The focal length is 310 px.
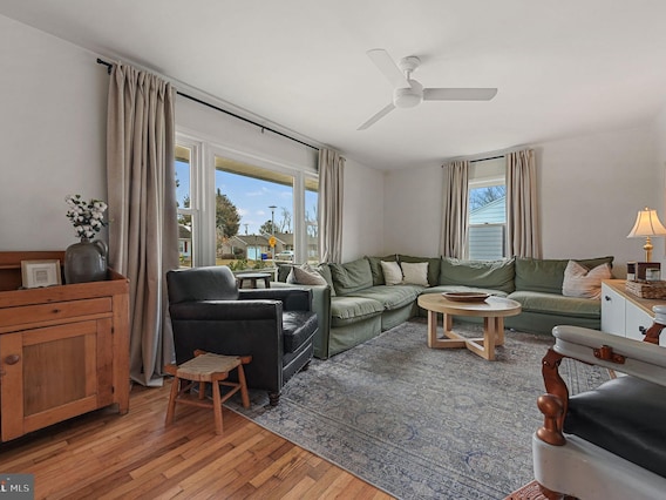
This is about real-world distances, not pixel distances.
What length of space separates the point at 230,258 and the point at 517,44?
2.97m

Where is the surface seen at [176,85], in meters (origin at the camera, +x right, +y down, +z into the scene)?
(-1.31, -1.38, 2.60)

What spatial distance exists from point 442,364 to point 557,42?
98.6 inches

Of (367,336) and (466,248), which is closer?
(367,336)

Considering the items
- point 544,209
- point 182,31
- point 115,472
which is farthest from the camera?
point 544,209

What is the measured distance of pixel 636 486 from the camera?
0.80 meters

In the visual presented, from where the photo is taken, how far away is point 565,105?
3.05 metres

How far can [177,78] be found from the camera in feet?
8.26

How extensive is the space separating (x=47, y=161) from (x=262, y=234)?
1.97m

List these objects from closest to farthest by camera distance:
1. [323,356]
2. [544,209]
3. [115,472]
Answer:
[115,472] → [323,356] → [544,209]

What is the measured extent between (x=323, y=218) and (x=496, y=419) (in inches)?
117

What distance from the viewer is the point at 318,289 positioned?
2.86 m

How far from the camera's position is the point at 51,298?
1.64m

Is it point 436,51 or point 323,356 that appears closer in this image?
point 436,51

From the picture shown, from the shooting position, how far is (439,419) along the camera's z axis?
187 centimetres

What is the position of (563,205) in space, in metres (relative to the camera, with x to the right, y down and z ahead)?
(3.02, -0.58, 4.16)

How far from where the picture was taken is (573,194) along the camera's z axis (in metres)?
4.10

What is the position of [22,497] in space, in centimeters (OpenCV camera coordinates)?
(-130, 103, 129)

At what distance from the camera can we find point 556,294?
3871 mm

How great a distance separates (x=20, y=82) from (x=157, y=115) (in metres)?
0.77

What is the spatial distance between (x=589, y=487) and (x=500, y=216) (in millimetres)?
4394

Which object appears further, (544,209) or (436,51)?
(544,209)

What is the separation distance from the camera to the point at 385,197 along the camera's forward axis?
18.8ft
